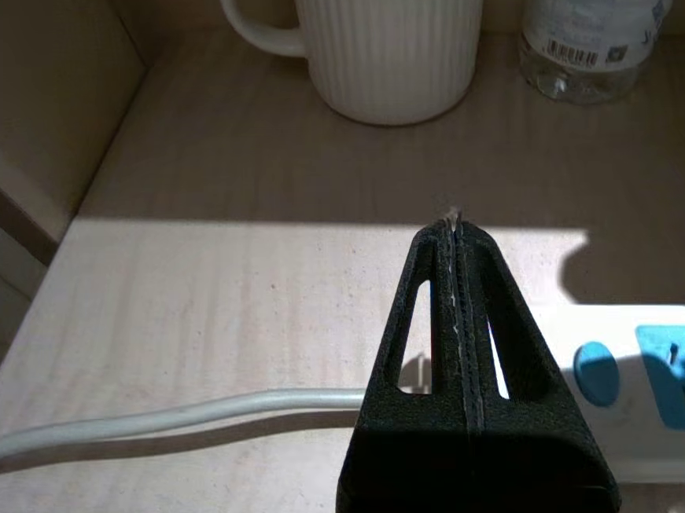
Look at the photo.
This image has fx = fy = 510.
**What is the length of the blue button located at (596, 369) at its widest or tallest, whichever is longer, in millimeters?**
25 millimeters or so.

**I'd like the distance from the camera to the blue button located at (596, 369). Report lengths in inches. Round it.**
7 inches.

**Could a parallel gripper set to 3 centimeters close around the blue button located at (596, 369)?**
Yes

